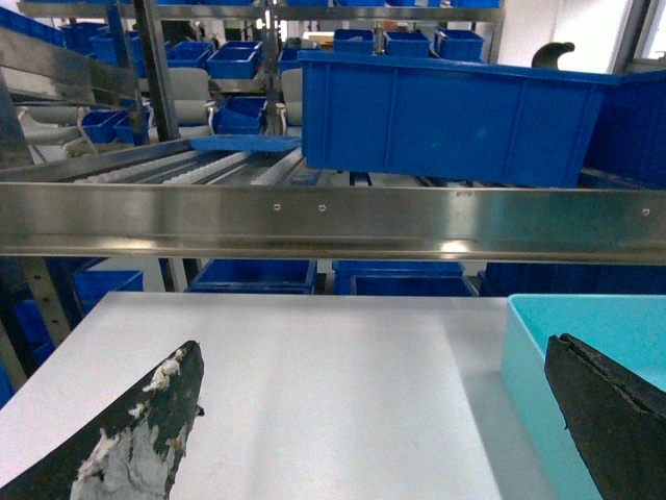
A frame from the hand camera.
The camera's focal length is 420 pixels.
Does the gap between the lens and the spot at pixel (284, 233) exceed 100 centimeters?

No

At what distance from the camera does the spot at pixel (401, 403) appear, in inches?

It's 17.7 inches away.

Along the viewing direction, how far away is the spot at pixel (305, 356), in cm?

That's 51.8 centimeters.

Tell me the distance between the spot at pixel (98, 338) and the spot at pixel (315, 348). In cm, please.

Roughly 29.0 centimeters.

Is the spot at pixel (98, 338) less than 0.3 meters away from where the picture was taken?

No

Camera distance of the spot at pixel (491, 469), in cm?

I'd say 37.8 centimeters.

